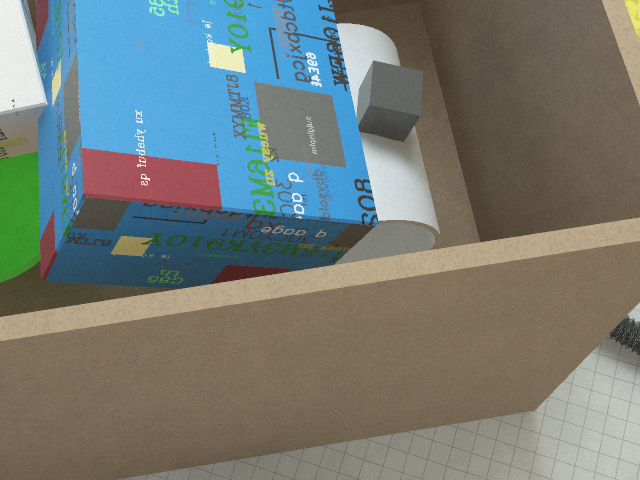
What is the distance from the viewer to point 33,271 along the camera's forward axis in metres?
0.46

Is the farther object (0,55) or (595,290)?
(0,55)

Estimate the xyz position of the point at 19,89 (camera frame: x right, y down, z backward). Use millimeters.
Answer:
(-98, -49, -281)

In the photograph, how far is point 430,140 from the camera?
488 millimetres

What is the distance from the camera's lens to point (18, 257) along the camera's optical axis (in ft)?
1.33

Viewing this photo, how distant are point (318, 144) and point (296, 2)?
60 millimetres

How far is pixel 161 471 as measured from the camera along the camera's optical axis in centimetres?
41.9

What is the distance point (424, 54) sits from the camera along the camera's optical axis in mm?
511

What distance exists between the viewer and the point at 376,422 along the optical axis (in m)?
0.39

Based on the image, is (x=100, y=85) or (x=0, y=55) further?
(x=0, y=55)

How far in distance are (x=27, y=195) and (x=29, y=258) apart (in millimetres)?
40

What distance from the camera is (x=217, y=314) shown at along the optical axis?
226mm

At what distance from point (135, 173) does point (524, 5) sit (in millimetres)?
173

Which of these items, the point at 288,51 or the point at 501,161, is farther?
the point at 501,161

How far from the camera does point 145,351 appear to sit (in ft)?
0.80

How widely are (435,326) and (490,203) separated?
6.79 inches

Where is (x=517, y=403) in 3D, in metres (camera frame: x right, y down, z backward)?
(0.093, 0.077, -0.405)
